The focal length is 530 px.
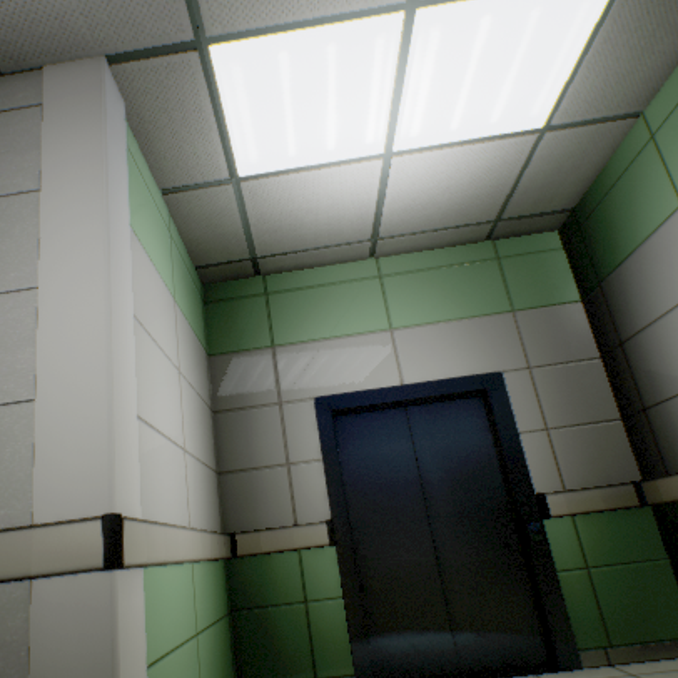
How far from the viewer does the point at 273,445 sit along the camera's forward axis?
4.17m

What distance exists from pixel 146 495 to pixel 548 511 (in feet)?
9.84

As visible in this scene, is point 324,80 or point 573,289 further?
point 573,289

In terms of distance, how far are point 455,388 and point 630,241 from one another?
5.05 ft

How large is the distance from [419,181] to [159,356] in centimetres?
223

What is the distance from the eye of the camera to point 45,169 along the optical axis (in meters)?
2.28

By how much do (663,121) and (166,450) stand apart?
3487 millimetres

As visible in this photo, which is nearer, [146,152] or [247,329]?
[146,152]

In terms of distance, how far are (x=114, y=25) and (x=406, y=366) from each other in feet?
10.00

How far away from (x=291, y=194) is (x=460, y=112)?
45.6 inches

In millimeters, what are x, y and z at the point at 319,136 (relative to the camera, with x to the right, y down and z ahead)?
(-142, -1209, 3318)

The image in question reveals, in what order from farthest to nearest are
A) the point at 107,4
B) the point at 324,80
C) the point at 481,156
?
the point at 481,156 → the point at 324,80 → the point at 107,4

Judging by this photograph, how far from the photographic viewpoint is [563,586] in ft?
12.7

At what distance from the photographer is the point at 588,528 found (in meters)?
4.03

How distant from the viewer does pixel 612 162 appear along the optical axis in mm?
4105

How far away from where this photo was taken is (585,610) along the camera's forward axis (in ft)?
12.5

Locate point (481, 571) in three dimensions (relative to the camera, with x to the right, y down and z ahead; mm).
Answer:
(1021, 1724, 3988)

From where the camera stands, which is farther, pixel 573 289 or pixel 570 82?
pixel 573 289

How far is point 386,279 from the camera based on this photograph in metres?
4.74

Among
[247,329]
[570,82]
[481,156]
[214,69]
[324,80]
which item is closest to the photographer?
[214,69]

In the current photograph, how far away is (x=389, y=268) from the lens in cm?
478

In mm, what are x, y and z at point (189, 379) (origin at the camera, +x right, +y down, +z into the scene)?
(-1024, 283, 3495)

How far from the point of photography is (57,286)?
2064 mm
